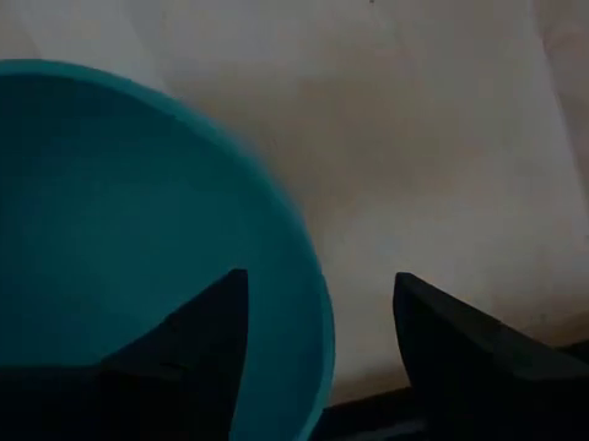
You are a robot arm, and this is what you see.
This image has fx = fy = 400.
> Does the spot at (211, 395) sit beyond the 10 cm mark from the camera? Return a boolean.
false
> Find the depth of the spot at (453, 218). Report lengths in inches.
~6.8 in
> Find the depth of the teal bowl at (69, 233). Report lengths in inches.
~6.7 in
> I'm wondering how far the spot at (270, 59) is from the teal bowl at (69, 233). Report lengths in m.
~0.116 m
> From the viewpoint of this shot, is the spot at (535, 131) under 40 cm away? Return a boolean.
true
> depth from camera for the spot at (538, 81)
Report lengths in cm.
~15.1 cm
